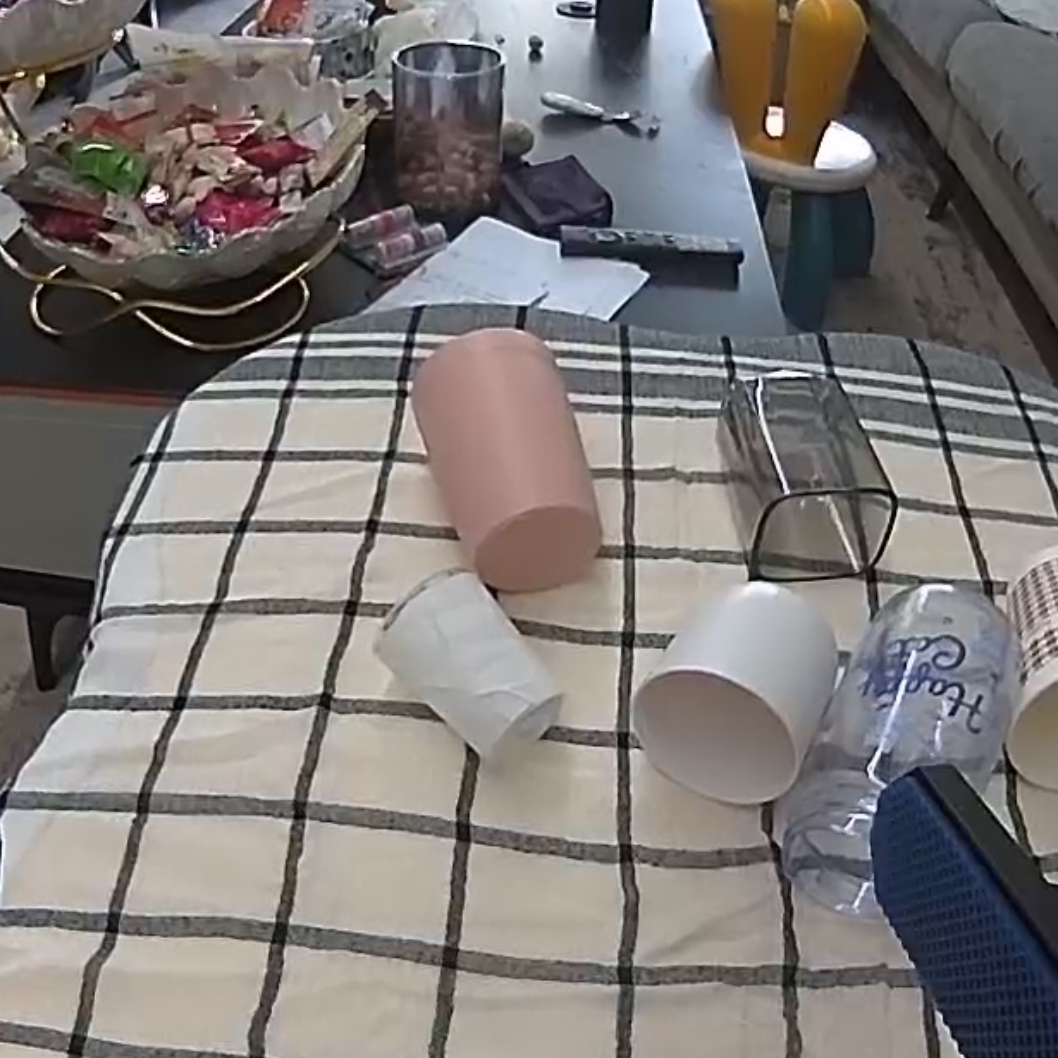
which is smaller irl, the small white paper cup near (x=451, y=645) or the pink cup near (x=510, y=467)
The small white paper cup.

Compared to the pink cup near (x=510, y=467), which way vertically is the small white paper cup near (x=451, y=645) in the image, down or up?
Down.

